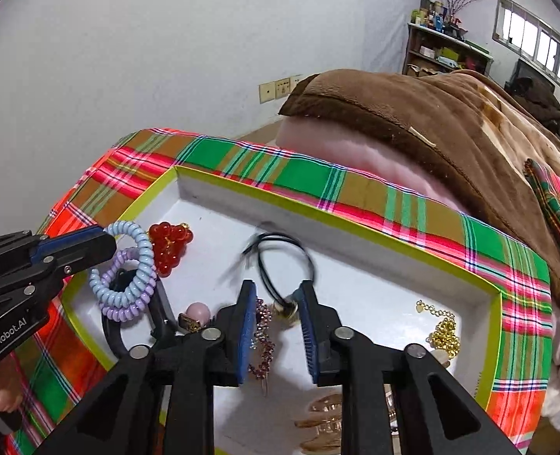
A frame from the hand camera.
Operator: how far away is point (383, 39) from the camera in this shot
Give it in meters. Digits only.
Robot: 1.142
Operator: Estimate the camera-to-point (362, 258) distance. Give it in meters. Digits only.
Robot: 0.156
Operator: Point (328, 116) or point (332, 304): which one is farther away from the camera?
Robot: point (328, 116)
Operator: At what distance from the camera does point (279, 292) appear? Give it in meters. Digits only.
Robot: 0.152
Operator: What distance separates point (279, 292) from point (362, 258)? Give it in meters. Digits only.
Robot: 0.060
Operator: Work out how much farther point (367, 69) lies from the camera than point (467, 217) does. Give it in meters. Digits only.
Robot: 1.075
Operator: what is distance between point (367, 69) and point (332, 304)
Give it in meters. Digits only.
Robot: 1.663
